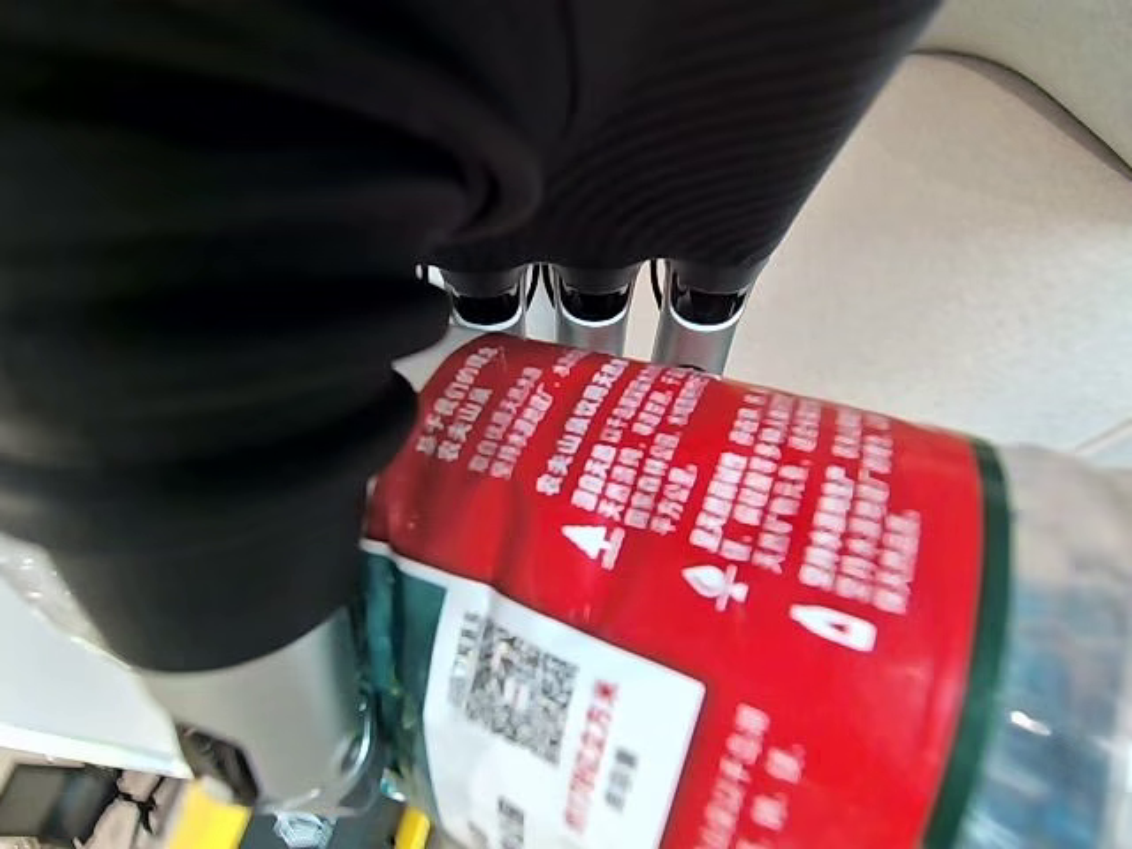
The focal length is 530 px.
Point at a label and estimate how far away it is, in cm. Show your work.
Position in the image: (761, 556)
Endpoints: (443, 585), (970, 655)
Size in pixels = √((970 − 443)² + (655 − 585)²) = 532 px
Actual size ≈ 6.3 cm
Depth = focal length × actual size / size in pixels = 530 × 6.3 / 532 = 6.3 cm
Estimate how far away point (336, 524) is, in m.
0.061
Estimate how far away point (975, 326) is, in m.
0.311
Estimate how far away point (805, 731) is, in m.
0.059
